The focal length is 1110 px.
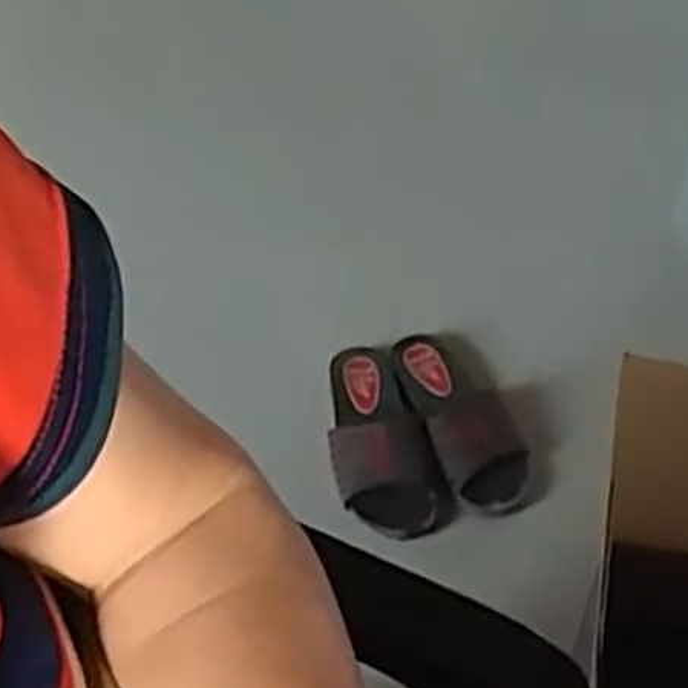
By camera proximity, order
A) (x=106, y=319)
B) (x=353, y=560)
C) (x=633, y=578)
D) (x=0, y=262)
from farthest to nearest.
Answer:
(x=633, y=578) → (x=353, y=560) → (x=106, y=319) → (x=0, y=262)

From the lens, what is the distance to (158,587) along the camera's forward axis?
1.092ft

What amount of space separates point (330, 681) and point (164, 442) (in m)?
0.085

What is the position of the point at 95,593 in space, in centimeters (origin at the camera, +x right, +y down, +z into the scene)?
(-7.7, 7.8, 35.0)

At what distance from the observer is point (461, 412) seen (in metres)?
1.122

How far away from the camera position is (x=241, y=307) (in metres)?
1.378

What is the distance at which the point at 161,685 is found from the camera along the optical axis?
0.331 m

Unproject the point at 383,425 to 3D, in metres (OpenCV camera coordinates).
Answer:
(0.038, 0.078, 1.061)

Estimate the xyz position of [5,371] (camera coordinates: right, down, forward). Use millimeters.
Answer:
(-80, 7, 274)

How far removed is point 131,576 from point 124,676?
0.031 m

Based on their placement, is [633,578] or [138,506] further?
[633,578]

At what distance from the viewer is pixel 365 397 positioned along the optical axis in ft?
3.697

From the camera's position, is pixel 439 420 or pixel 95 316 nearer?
pixel 95 316

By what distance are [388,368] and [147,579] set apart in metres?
0.846

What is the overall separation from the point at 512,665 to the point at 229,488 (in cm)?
13.5

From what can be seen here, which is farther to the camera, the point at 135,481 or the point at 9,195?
the point at 135,481

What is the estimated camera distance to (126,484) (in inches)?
12.48

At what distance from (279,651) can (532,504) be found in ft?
2.406

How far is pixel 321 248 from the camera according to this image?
1.276 meters

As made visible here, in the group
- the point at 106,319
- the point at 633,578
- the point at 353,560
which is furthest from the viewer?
the point at 633,578

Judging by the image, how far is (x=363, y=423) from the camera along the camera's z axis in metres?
1.074

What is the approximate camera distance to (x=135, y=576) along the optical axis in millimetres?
337

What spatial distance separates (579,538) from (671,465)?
0.143 meters
